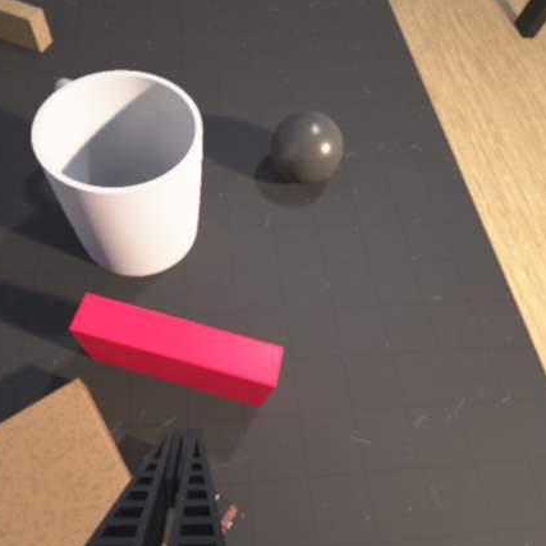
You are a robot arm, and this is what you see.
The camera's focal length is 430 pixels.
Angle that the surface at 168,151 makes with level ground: 88 degrees
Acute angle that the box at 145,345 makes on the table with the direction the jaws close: 15 degrees
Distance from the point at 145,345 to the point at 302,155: 17.8 centimeters
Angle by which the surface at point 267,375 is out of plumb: 89 degrees
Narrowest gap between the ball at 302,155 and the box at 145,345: 14.4 centimeters
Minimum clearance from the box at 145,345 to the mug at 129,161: 3.8 centimeters
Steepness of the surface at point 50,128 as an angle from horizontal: 90 degrees
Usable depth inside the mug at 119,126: 9.7 centimeters
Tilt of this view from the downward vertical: 28 degrees
